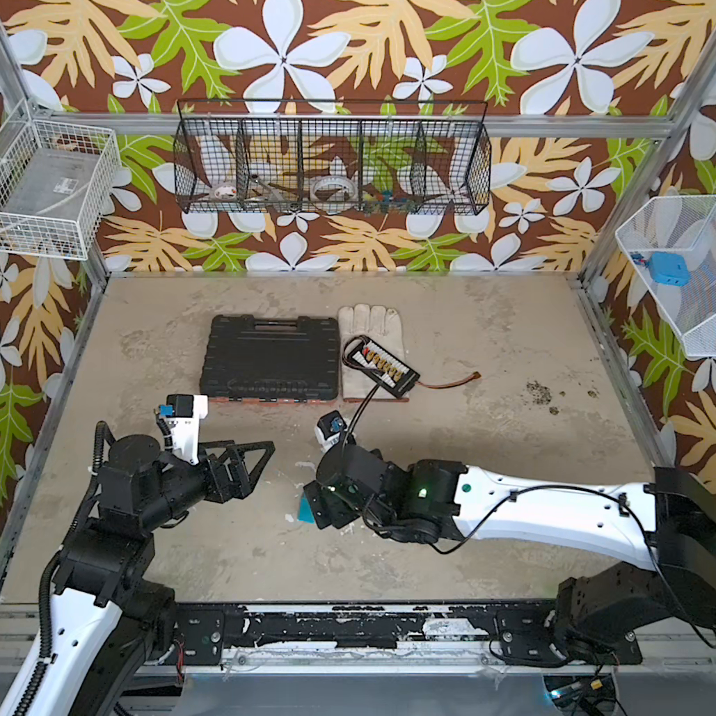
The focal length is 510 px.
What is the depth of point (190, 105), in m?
0.94
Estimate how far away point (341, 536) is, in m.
0.85
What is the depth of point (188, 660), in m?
0.73
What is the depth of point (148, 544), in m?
0.57
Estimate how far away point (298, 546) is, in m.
0.85
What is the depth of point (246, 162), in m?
0.99
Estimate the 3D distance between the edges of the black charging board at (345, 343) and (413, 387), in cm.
16.7
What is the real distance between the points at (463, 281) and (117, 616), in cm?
97.2
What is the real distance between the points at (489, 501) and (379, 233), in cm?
76.7
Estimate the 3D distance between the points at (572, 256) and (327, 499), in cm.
91.1
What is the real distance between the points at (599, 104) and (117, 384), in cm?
107.4
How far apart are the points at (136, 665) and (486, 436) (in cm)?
67.6
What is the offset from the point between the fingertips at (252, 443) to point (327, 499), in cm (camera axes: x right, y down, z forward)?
10.7, 6.3, -5.5
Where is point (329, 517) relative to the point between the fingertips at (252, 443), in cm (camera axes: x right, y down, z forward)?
11.0, 8.7, -5.5
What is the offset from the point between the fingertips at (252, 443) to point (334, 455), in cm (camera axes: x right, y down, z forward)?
11.4, -1.6, -13.1
